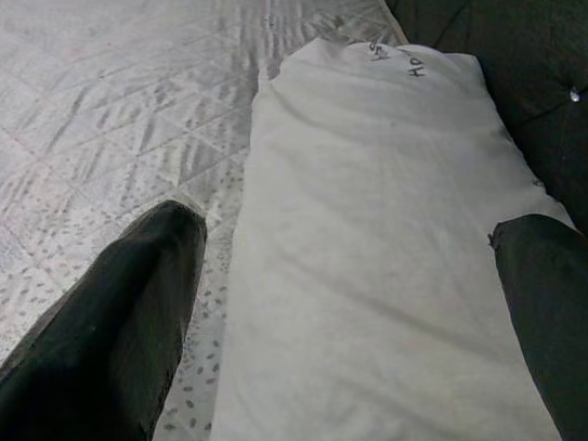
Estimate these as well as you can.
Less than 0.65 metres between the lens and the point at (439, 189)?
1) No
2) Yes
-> 2) Yes
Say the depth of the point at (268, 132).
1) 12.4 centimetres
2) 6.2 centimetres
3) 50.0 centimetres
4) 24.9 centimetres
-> 3) 50.0 centimetres
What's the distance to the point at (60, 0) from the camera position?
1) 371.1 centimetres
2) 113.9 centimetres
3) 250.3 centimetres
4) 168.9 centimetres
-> 2) 113.9 centimetres
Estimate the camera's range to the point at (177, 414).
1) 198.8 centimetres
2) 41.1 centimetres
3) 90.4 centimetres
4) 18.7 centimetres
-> 2) 41.1 centimetres
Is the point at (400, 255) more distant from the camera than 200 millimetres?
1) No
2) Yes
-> 2) Yes
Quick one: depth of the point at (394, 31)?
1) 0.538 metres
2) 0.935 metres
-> 2) 0.935 metres
